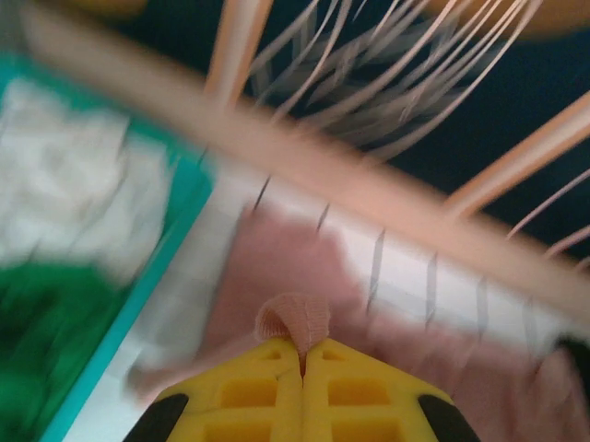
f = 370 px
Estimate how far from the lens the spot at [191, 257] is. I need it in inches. ~17.6 in
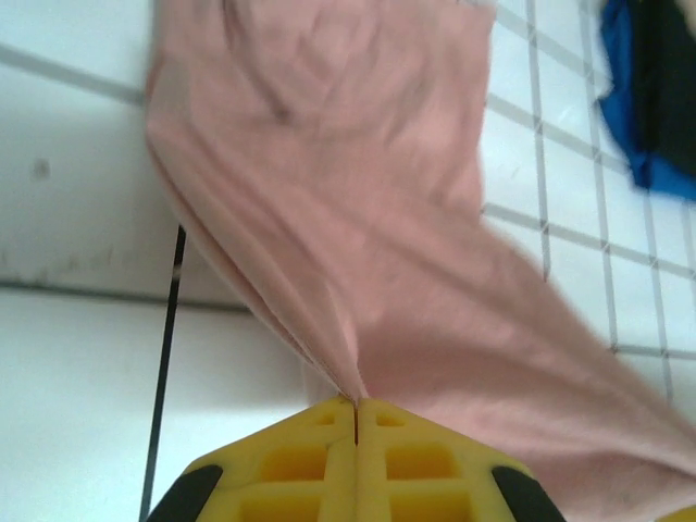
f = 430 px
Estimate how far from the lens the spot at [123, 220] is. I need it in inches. ~7.9 in
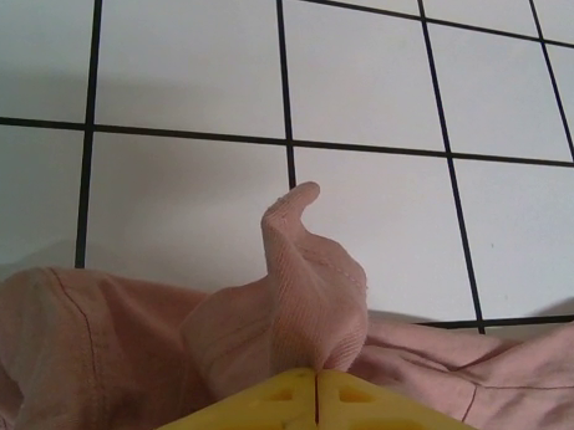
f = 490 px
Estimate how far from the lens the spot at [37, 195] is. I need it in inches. ~8.7 in
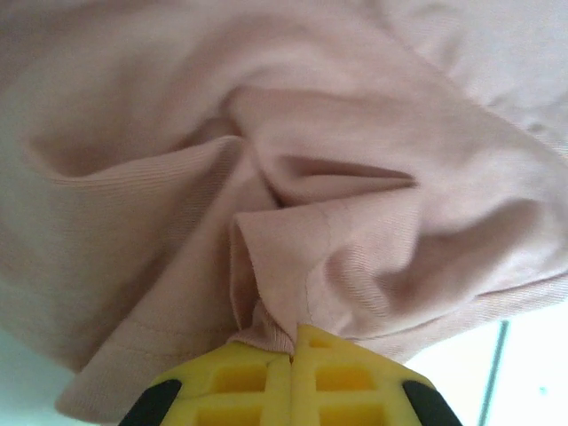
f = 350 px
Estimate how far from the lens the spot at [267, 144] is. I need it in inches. ~3.8 in
